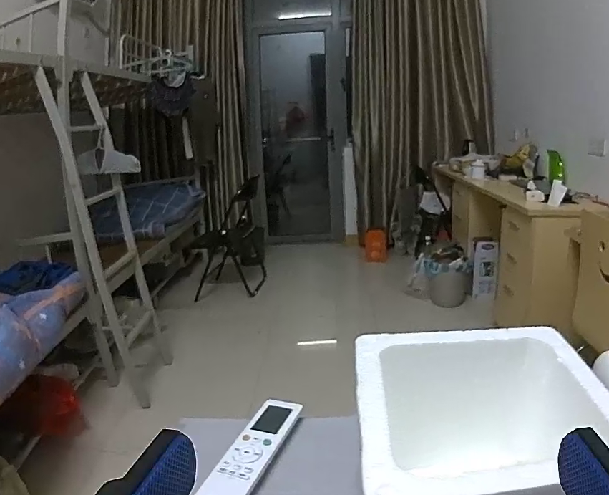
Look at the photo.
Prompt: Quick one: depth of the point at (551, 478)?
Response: The estimated depth of the point at (551, 478) from the camera is 18 cm.

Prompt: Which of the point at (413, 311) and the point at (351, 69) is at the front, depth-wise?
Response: Between the point at (413, 311) and the point at (351, 69), the lens is nearest to the point at (413, 311).

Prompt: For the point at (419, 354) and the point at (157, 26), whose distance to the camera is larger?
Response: Between the point at (419, 354) and the point at (157, 26), the one lying at greater depth is the point at (157, 26).

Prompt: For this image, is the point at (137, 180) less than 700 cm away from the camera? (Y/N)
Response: Y

